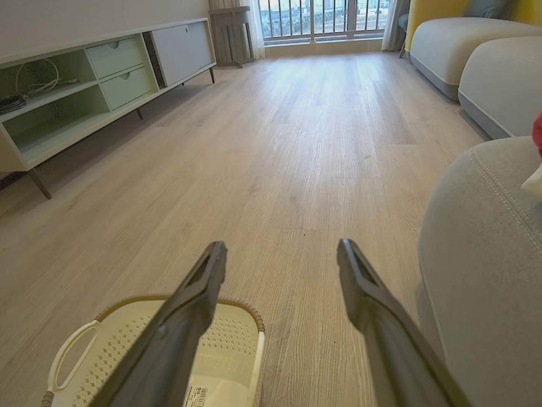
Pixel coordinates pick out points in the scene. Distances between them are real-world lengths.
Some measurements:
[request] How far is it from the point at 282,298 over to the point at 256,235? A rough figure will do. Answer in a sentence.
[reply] A straight line from the point at 282,298 to the point at 256,235 would be 240 millimetres long.
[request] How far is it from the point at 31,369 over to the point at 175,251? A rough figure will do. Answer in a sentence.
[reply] A straight line from the point at 31,369 to the point at 175,251 would be 395 millimetres long.
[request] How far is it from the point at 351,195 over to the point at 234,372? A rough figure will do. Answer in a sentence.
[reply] A straight line from the point at 351,195 to the point at 234,372 would be 656 millimetres long.
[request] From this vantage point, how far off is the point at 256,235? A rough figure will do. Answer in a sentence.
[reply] The depth of the point at 256,235 is 851 millimetres.
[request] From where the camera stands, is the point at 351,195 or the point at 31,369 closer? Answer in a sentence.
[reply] Comparing the point at 351,195 with the point at 31,369, the nearer to the camera is the point at 31,369.
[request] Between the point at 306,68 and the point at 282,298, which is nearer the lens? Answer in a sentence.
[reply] Measured from the camera, the closer of the point at 282,298 and the point at 306,68 is the point at 282,298.
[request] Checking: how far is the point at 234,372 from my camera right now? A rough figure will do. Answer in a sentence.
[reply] The distance from the camera to the point at 234,372 is 516 millimetres.
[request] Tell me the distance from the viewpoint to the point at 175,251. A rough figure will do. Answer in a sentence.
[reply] In this image, the depth of the point at 175,251 is roughly 834 millimetres.
